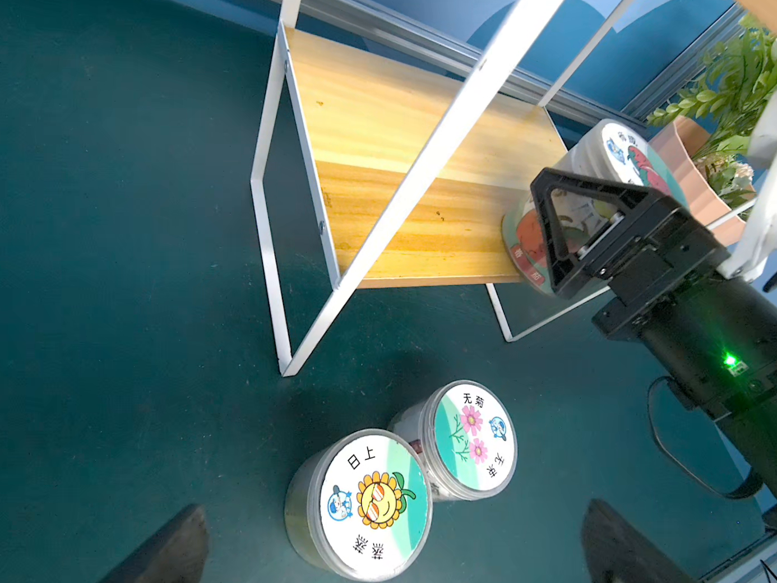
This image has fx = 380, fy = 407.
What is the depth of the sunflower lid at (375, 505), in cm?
24.6
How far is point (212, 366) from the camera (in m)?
0.30
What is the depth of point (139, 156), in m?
0.34
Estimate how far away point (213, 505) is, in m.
0.26
